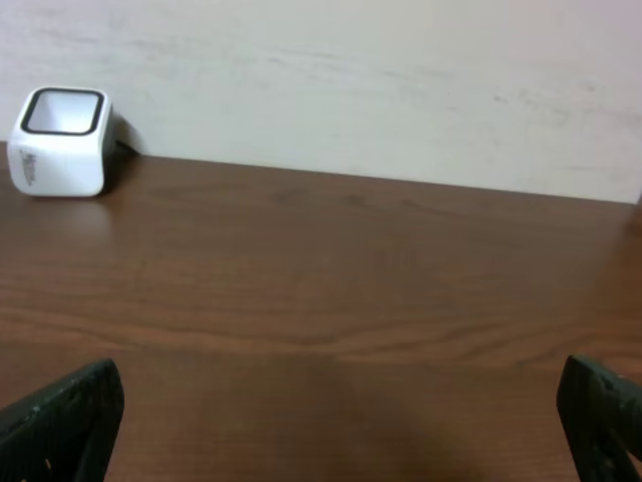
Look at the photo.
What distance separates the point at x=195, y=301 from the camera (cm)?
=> It's 35.3 centimetres away.
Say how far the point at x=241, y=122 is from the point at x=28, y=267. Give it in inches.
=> They're about 12.1 inches apart.
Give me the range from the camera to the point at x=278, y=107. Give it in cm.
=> It's roughly 56.7 centimetres from the lens.
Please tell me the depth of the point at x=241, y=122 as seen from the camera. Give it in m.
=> Somewhere near 0.576 metres.
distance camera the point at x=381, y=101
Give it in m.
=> The depth is 0.566 metres.
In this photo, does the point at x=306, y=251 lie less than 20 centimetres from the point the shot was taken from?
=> no
